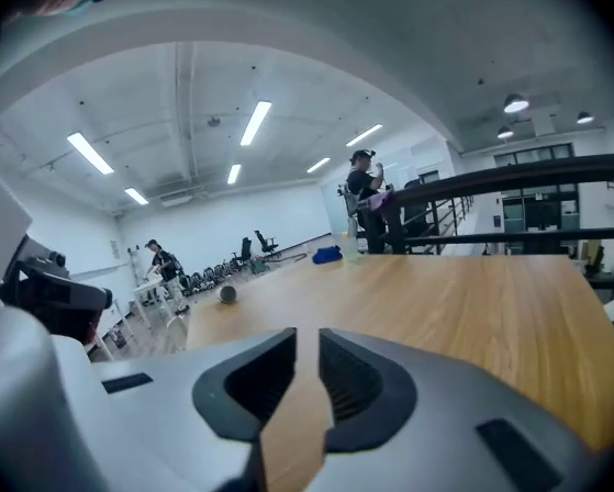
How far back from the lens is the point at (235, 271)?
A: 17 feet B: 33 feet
A
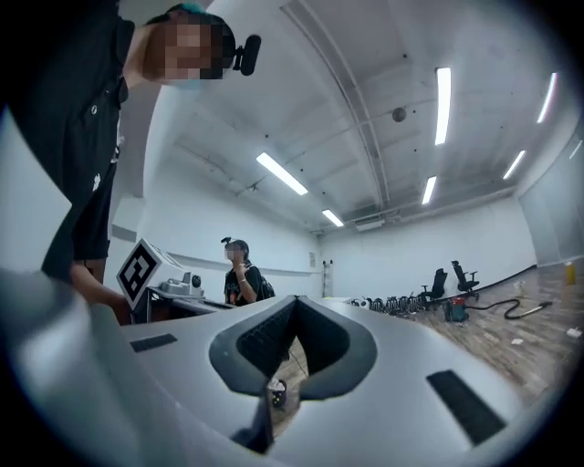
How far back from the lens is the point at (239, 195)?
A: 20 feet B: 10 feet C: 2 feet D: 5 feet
B
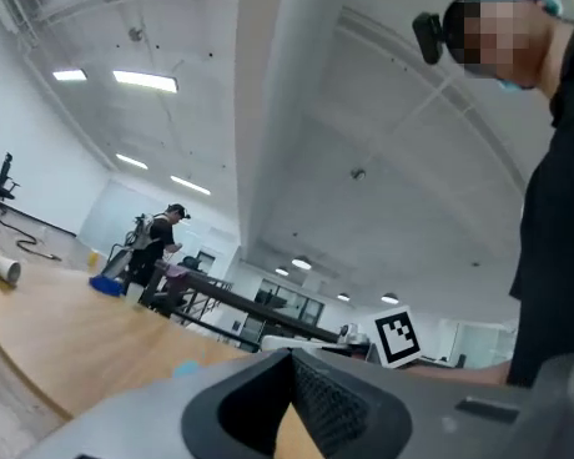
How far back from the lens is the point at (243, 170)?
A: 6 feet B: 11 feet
A
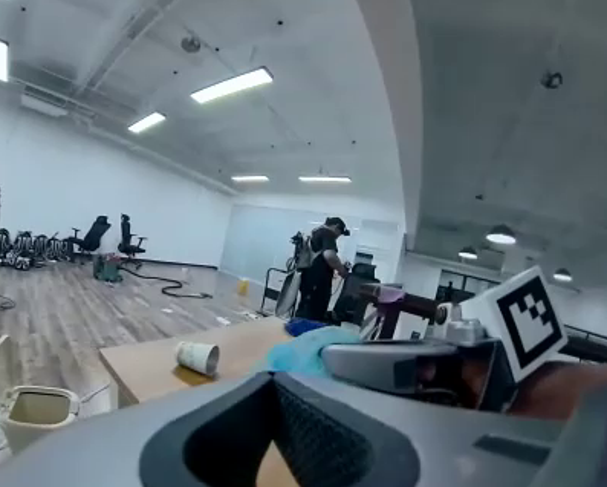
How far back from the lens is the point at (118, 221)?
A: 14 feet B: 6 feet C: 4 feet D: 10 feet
A
